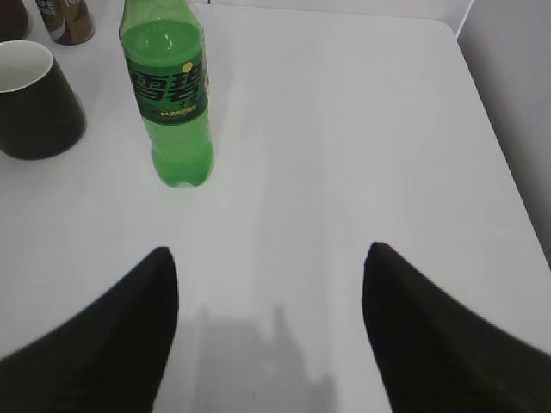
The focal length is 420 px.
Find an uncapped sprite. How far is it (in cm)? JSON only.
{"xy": [173, 103], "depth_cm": 32.3}
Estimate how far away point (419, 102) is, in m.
0.51
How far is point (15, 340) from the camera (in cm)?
32.5
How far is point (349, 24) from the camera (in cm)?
60.5
